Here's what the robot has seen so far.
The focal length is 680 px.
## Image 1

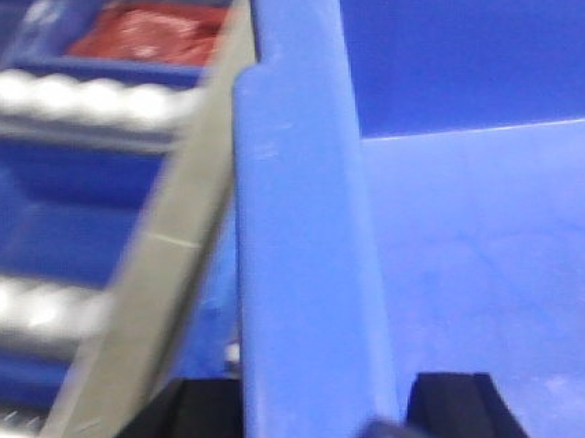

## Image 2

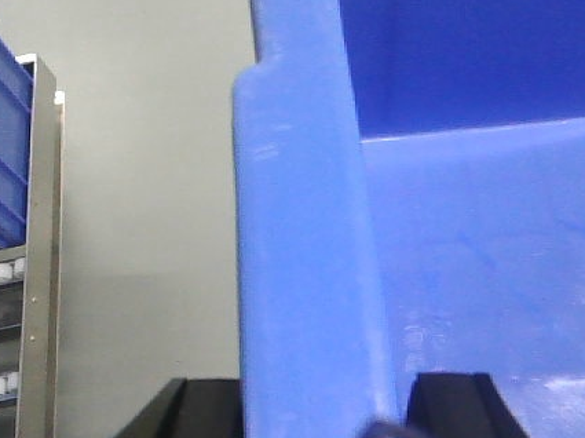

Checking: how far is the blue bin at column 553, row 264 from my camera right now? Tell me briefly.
Roughly 285 millimeters.

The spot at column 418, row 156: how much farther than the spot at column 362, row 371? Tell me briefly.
Close to 243 millimeters.

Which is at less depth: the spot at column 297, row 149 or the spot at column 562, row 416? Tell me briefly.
The spot at column 297, row 149 is nearer the lens.

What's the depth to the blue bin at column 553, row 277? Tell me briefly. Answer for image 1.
I'd estimate 290 millimeters.

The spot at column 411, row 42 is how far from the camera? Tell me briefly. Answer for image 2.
Estimated at 261 millimeters.

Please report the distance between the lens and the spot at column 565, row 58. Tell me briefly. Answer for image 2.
Roughly 271 millimeters from the viewpoint.

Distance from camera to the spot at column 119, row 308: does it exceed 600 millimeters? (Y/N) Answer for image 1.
N

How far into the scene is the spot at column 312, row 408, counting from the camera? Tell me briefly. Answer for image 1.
Close to 101 millimeters.

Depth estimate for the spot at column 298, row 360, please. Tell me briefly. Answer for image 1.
The spot at column 298, row 360 sits about 105 millimeters away.

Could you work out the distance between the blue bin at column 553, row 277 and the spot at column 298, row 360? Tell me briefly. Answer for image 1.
About 216 millimeters apart.

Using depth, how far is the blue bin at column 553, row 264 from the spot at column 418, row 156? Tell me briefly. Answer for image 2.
Just about 84 millimeters.

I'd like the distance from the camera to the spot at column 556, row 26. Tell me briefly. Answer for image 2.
I'd estimate 269 millimeters.

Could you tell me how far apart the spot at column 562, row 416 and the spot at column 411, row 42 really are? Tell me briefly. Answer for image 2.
Close to 158 millimeters.

